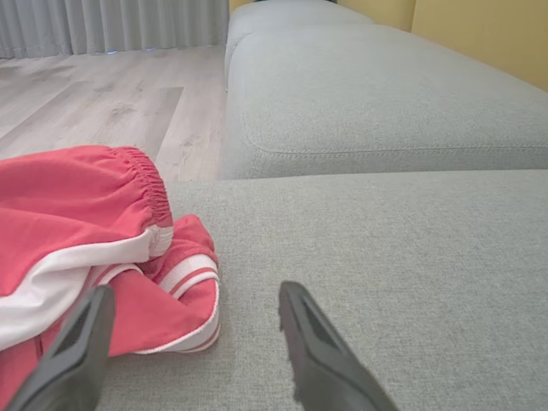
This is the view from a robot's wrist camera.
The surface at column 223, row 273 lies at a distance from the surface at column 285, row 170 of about 34 cm.
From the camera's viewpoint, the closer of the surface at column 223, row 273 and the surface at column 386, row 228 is the surface at column 223, row 273.
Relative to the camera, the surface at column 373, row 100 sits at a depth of 70 cm.
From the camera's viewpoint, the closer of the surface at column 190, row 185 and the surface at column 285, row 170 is the surface at column 190, row 185.
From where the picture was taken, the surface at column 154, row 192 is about 23 cm away.
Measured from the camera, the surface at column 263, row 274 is 28 cm away.
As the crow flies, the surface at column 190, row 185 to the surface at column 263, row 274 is 18 cm.
